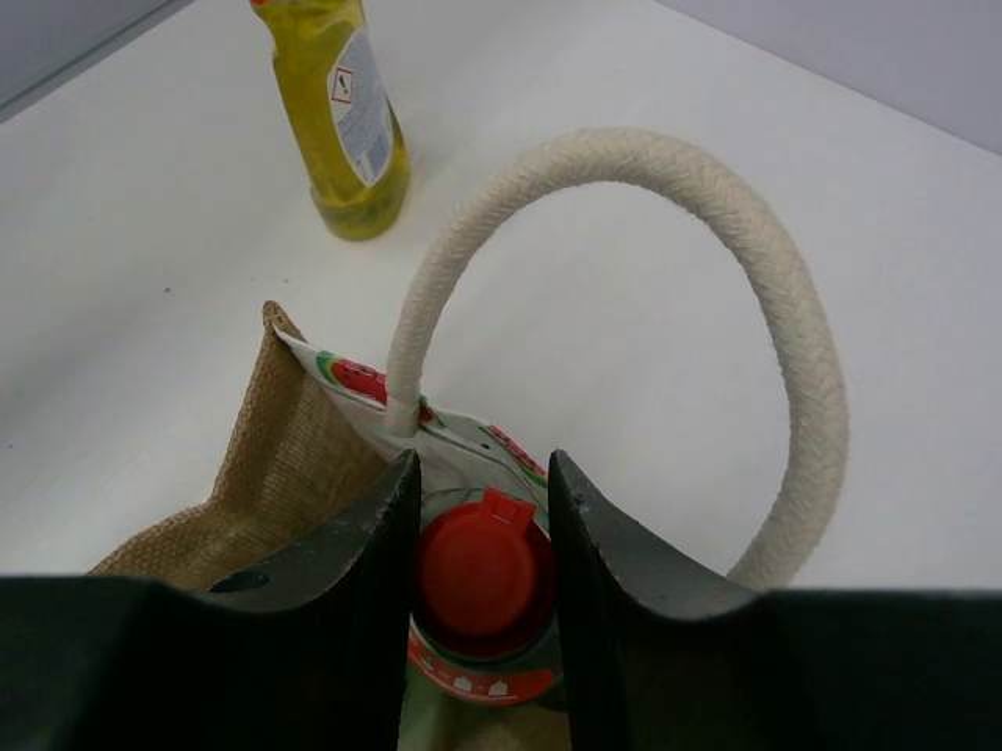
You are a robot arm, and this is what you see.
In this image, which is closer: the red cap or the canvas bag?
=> the red cap
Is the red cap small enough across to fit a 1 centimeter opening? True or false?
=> false
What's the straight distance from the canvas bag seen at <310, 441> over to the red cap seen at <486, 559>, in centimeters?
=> 13.7 centimeters
